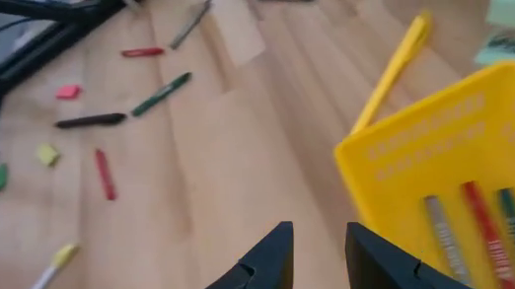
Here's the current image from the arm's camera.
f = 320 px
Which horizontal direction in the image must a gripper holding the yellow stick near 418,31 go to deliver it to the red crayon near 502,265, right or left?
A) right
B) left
A
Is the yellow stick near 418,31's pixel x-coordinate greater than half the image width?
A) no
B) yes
B
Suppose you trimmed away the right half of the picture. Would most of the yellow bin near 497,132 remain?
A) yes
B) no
B
